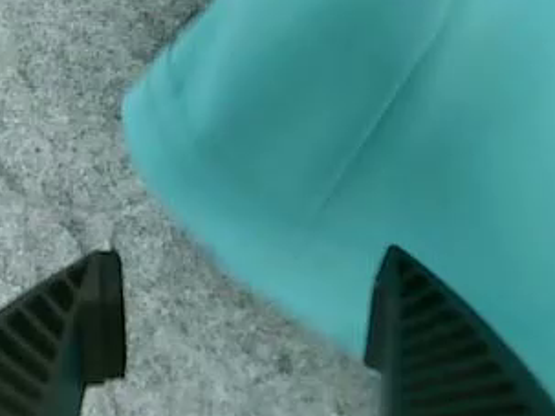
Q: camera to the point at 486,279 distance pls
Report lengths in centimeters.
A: 17.5 centimeters.
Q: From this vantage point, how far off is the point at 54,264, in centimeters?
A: 21.0 centimeters.
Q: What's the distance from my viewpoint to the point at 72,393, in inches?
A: 4.3 inches.
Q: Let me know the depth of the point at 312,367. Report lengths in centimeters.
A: 20.5 centimeters.
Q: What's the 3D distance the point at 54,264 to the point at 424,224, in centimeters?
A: 9.5 centimeters.
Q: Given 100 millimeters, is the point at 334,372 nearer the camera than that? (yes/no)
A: No.
